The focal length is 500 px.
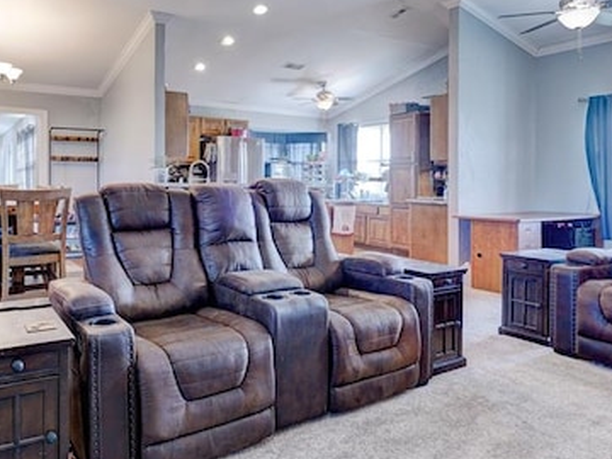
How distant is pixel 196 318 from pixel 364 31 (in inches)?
225

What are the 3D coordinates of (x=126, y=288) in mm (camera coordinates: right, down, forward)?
(-946, 306, 2549)

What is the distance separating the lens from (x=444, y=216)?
6913mm

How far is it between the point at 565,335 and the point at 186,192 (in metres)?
2.89

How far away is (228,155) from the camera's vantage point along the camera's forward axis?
8103 mm

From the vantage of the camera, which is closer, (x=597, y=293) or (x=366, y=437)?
(x=366, y=437)

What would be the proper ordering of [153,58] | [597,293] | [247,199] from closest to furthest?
[247,199], [597,293], [153,58]

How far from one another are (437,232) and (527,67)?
2.71 metres

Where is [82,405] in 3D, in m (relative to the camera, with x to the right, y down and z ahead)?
(-0.92, 0.72, 2.00)

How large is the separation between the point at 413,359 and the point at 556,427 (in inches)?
28.5

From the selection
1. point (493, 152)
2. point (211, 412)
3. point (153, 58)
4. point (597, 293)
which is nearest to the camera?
point (211, 412)

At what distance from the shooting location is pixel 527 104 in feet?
24.5

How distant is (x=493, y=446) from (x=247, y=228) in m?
1.66

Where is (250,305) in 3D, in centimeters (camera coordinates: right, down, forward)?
(-30, 38, 261)

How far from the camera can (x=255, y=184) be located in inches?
135

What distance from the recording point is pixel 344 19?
6.59m

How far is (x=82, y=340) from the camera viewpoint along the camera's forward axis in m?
1.98

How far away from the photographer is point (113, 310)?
2196mm

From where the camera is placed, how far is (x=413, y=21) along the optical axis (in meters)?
6.91

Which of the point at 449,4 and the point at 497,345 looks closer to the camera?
the point at 497,345

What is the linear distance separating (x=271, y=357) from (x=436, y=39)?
6.63 meters

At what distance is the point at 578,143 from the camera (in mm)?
7237

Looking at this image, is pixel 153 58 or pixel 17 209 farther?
pixel 153 58
